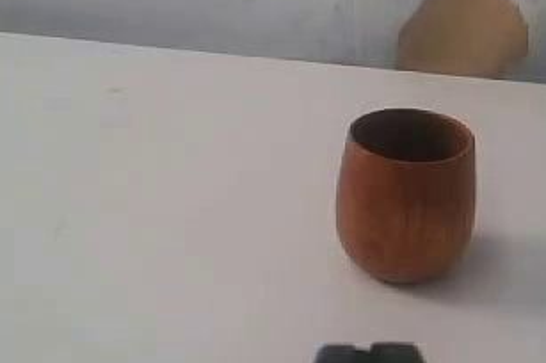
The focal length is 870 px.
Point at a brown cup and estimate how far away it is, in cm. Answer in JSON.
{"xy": [404, 191], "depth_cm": 42.2}
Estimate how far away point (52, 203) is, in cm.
51.4
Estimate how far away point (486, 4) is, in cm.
72.8
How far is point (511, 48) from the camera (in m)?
0.74
